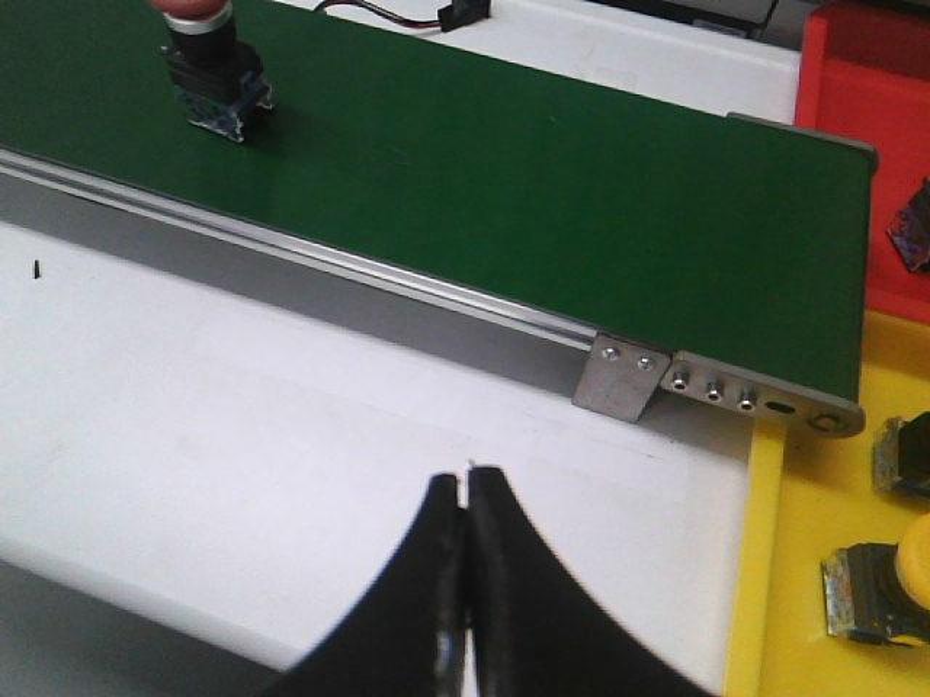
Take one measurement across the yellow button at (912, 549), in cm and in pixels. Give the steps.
Actual size: about 2.7 cm
Opposite edges: (912, 522), (912, 598)
Size in pixels = 598 - 522 = 76 px
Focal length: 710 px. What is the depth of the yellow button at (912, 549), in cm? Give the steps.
Depth = focal length * actual size / size in pixels = 710 * 2.7 / 76 = 25.2 cm
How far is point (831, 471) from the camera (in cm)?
35.1
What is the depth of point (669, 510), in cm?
33.9
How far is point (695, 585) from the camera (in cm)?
32.2
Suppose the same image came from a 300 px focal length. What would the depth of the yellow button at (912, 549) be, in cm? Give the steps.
Depth = focal length * actual size / size in pixels = 300 * 2.7 / 76 = 10.7 cm
